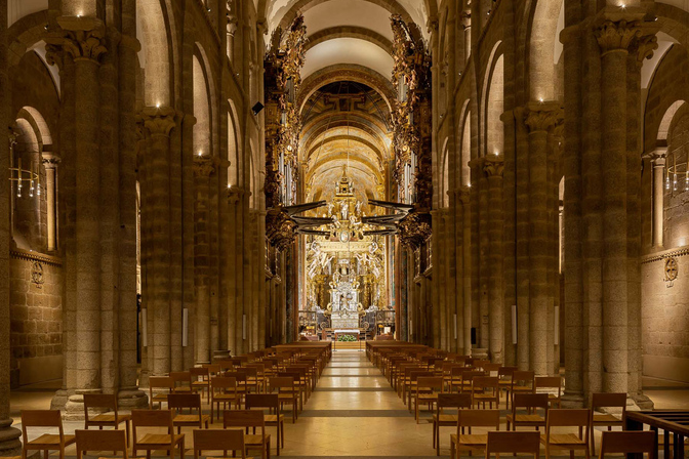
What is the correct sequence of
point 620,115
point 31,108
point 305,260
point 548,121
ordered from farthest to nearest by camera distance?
point 305,260 → point 31,108 → point 548,121 → point 620,115

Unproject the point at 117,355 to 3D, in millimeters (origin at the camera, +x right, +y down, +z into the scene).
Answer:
(-3952, 2186, 13322)

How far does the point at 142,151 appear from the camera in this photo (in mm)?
19256

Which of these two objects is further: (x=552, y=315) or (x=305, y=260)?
(x=305, y=260)

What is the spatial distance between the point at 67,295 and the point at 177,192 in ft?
18.4

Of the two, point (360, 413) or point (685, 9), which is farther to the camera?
point (685, 9)

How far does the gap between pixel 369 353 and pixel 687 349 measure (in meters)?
15.6

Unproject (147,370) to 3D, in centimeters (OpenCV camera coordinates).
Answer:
(-452, 323, 1752)

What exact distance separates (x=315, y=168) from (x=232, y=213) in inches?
1711

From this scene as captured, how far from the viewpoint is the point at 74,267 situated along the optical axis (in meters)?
13.0

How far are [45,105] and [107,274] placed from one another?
12692 millimetres

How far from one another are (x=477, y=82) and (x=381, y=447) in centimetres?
1615

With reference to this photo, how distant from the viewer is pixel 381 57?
51952 mm

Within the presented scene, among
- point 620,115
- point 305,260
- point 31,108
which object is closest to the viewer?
point 620,115

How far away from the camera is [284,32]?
133 ft

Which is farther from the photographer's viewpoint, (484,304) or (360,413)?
(484,304)

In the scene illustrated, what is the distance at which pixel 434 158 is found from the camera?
117ft

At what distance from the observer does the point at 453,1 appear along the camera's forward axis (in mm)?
30173

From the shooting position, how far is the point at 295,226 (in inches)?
1866

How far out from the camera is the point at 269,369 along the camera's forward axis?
16.7 metres

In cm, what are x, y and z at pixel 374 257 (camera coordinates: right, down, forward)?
(261, 243, 6529)

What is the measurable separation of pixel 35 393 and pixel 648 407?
14.2 metres

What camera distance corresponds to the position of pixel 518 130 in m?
18.3
